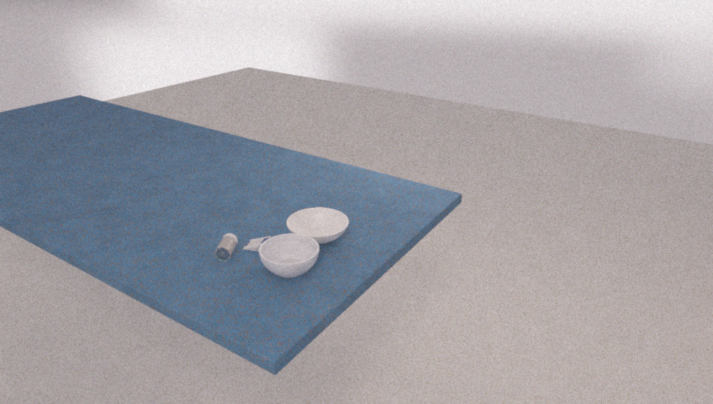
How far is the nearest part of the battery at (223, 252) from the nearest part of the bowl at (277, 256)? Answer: Approx. 7.3 centimeters.
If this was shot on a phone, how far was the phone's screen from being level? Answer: Approx. 64 degrees.
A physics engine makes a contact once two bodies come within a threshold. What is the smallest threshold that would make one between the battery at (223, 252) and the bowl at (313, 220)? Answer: Approx. 11.2 centimeters.
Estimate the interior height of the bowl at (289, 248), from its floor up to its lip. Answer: Approx. 4.6 centimeters.
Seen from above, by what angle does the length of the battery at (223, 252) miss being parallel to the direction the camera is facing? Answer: Approx. 2 degrees.
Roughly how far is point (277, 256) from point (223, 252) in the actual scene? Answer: Approx. 11.2 centimeters.
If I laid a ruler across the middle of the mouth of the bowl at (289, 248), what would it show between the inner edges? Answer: Approx. 11.4 centimeters.
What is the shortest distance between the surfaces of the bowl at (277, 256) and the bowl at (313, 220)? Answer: Approx. 1.2 centimeters.
